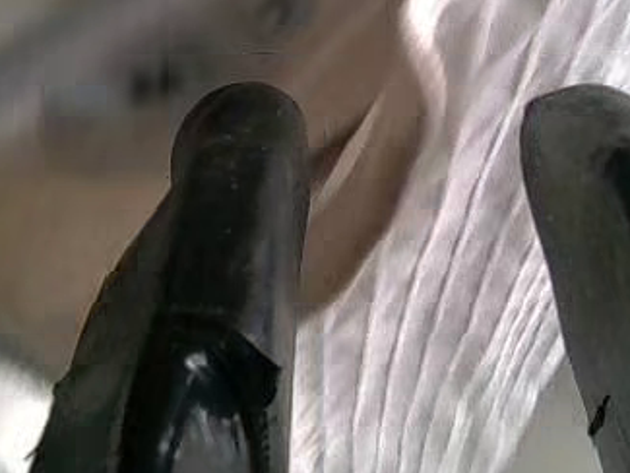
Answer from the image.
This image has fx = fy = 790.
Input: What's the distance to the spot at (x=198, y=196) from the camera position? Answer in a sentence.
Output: From the lens, the spot at (x=198, y=196) is about 2.9 inches away.
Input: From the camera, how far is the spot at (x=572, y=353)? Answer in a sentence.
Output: From where the picture was taken, the spot at (x=572, y=353) is about 3.4 inches away.
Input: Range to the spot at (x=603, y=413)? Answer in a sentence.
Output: The estimated depth of the spot at (x=603, y=413) from the camera is 3.1 inches.
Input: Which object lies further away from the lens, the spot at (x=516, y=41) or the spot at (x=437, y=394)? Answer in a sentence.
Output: In this photo, of the spot at (x=516, y=41) and the spot at (x=437, y=394), the more distant one is the spot at (x=437, y=394).
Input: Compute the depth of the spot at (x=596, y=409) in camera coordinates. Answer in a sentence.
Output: Measured from the camera, the spot at (x=596, y=409) is 3.2 inches away.
